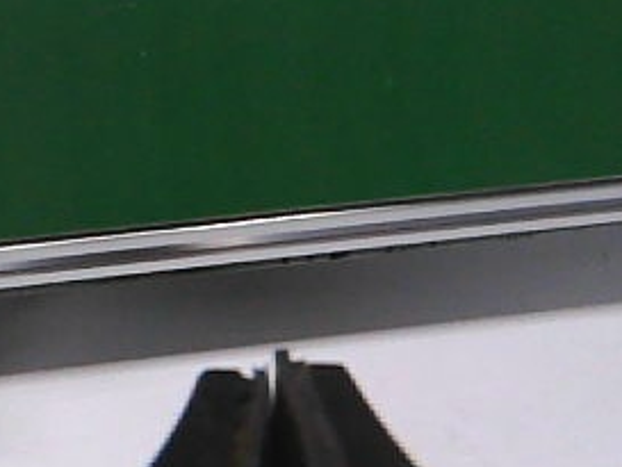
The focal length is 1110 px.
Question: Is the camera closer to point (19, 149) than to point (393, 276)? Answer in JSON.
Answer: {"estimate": true}

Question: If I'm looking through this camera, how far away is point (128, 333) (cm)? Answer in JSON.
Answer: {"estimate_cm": 38.2}

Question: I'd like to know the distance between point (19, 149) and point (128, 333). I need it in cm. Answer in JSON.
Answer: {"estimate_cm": 8.1}

